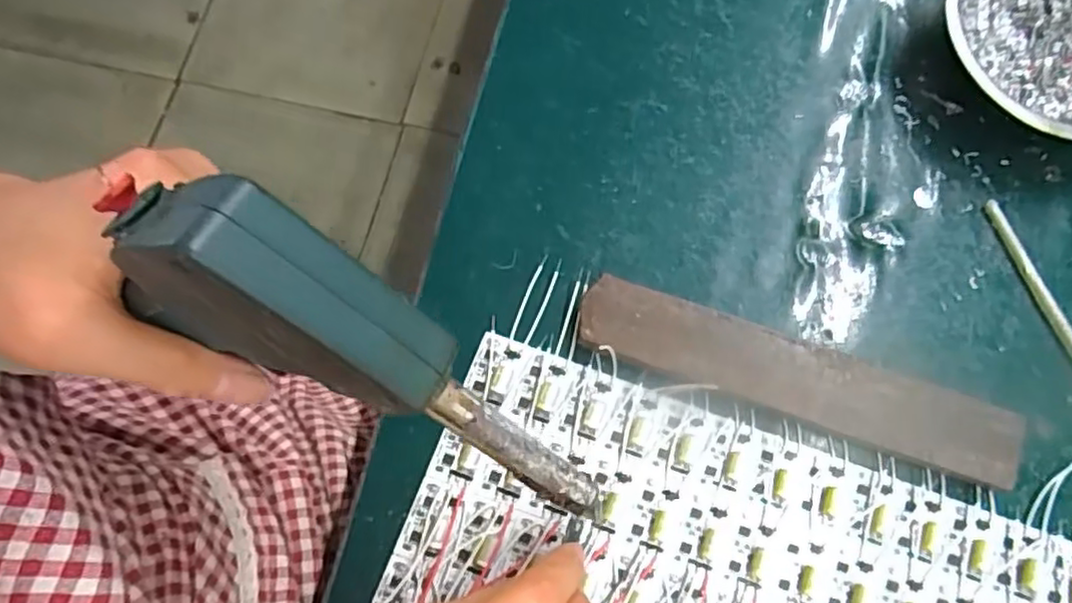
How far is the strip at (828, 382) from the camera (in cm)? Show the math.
Edges: (580, 309), (1022, 457)
Physical size: about 21.0 cm
Size in pixels = sqrt((1022 - 580)^2 + (457 - 309)^2) = 466 px
Focal length: about 660 px
Distance = focal length * physical size / size in pixels = 660 * 21.0 / 466 = 29.7 cm
